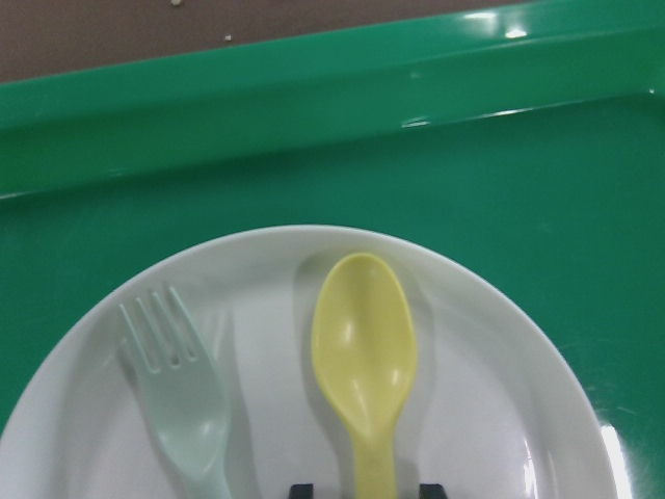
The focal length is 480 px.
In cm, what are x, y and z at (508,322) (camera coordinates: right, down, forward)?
(5.7, 2.3, 15.8)

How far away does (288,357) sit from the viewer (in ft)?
0.531

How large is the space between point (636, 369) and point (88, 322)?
0.609 ft

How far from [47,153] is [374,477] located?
0.144 meters

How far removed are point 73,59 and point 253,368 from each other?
12.8 cm

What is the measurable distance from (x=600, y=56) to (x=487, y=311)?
9.2cm

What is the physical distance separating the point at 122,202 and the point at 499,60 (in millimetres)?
134

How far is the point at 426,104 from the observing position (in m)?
0.167

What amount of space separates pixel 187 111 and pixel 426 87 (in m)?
0.076

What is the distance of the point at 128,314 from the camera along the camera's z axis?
0.150 m

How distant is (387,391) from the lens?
152 millimetres

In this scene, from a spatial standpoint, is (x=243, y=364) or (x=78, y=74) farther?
(x=243, y=364)

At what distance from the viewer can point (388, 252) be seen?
155 millimetres

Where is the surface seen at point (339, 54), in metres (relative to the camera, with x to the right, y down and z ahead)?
(0.002, -0.058, 0.143)

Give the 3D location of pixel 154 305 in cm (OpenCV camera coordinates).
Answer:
(-5.6, 1.7, 15.1)

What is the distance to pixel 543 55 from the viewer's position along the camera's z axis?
0.504 feet

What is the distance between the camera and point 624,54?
0.161m

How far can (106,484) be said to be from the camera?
0.153 m

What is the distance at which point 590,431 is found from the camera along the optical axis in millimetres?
152

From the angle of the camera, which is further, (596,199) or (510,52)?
(596,199)
